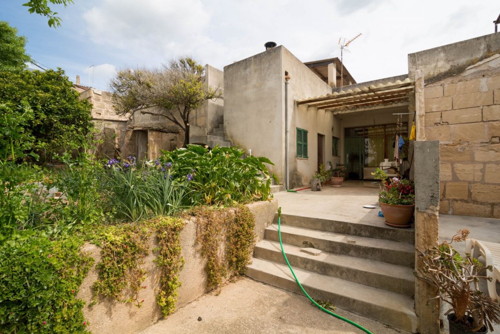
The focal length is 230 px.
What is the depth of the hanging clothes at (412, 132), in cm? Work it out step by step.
Opposite edges: (413, 122), (412, 140)
Real size ≈ 41.6 cm
Size in pixels = sqrt((413 - 412)^2 + (140 - 122)^2) = 18 px
Depth = focal length * real size / size in pixels = 230 * 41.6 / 18 = 531.6 cm
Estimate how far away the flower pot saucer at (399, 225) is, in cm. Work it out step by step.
Opposite edges: (384, 223), (411, 225)
Real size ≈ 34.7 cm
Size in pixels = sqrt((411 - 384)^2 + (225 - 223)^2) = 27 px
Depth = focal length * real size / size in pixels = 230 * 34.7 / 27 = 295.6 cm
